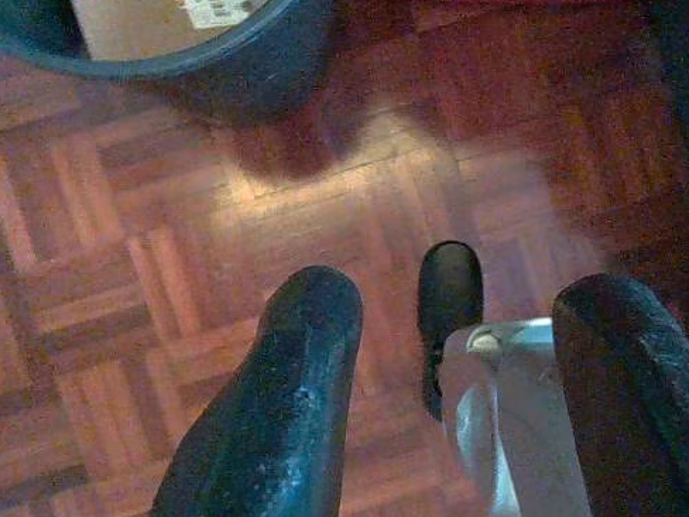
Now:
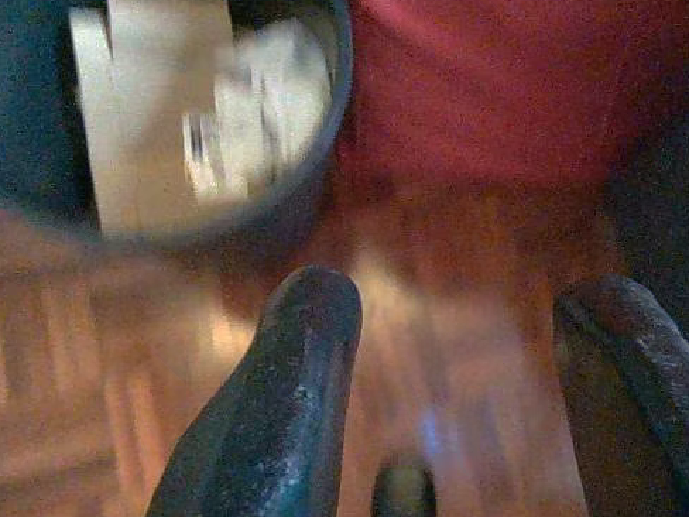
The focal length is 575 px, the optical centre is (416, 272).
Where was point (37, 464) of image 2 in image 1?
[75, 319]
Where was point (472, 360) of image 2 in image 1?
[500, 205]
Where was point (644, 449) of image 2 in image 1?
on the gripper
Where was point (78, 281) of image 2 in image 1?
[83, 136]
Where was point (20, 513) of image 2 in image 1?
[68, 364]
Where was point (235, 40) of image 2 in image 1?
out of view
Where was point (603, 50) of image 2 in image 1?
out of view
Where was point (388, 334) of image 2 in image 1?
[413, 180]
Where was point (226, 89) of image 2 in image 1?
out of view
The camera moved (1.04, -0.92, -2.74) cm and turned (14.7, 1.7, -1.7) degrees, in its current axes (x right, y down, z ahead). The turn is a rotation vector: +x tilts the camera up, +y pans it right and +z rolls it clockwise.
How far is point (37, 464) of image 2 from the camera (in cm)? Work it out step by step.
In image 1: (75, 319)
Lens distortion: small
With the camera's turn undone = (75, 319) rotated by (-14.7, -1.7, 1.7) degrees = (28, 465)
Disparity in x = 28 - 37 = -9 px, too small to triangulate
Depth by eye ≈ 60.5 cm
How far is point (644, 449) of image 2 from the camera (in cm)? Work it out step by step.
In image 1: it moves with the camera, so can't triangulate
Depth by eye ≈ 6.7 cm
